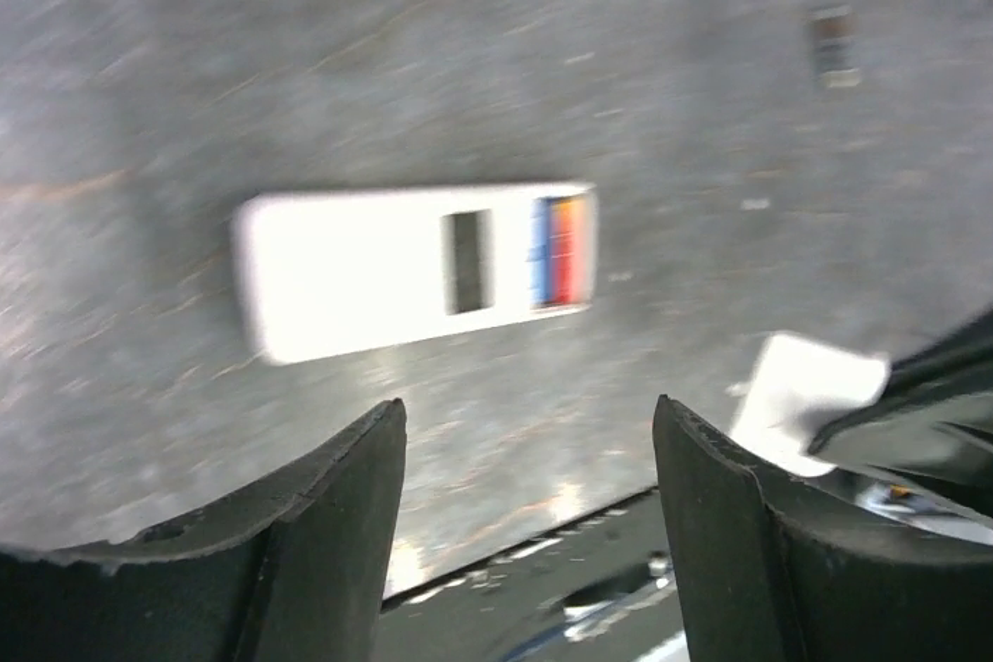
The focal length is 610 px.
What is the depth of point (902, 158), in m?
0.393
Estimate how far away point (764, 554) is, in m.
0.079
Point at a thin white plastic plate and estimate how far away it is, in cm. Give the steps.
Position in the image: (344, 254)
Endpoints: (413, 188), (420, 339)
Apparent span = √((420 − 413)² + (339 − 188)²) = 151 px
Actual span ≈ 5.3 cm
Depth = focal length × actual span / apparent span = 610 × 5.3 / 151 = 21.4 cm
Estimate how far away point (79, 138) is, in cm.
16.6
